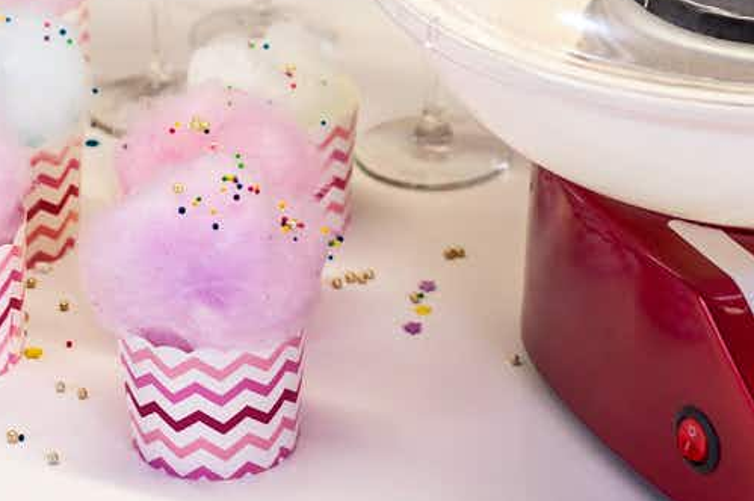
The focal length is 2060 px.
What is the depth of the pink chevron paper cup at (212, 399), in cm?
102.6
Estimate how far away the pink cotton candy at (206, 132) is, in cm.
112.1
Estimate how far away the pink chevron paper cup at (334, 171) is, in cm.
124.0
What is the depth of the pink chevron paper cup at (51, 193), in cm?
122.6
